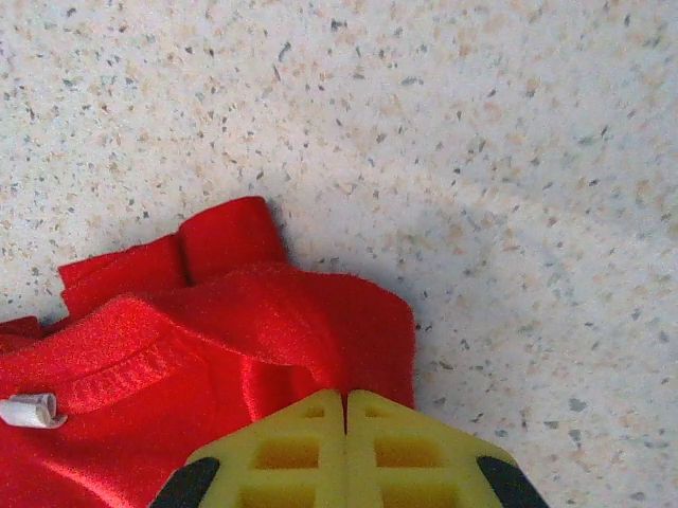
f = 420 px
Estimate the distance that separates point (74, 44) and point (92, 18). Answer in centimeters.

1.2 centimeters

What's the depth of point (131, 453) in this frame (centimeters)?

13.8 centimeters

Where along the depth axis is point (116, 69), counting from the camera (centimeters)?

14.8 centimeters

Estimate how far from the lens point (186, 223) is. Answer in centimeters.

13.7 centimeters

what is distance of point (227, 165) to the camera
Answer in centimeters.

13.9 centimeters

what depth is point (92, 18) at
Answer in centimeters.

14.9 centimeters

